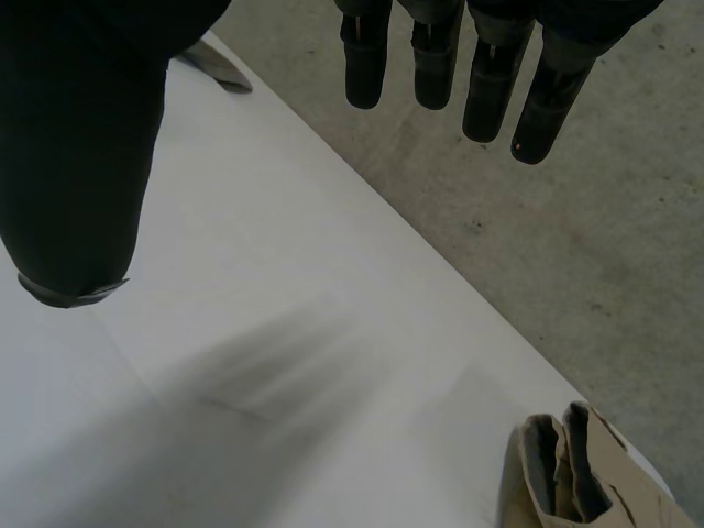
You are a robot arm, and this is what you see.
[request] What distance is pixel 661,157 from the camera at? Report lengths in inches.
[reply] 21.5 in
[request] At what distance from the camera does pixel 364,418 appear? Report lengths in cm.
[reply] 31.9 cm
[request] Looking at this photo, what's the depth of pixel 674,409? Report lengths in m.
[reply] 0.584 m
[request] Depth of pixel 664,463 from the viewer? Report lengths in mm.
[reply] 600 mm
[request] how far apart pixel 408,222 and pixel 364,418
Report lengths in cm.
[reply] 45.4 cm
